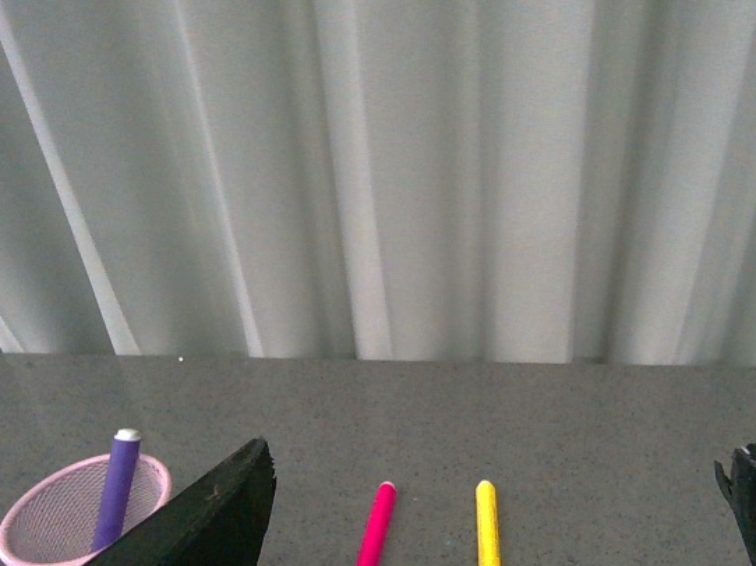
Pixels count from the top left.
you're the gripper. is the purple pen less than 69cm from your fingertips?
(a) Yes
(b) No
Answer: a
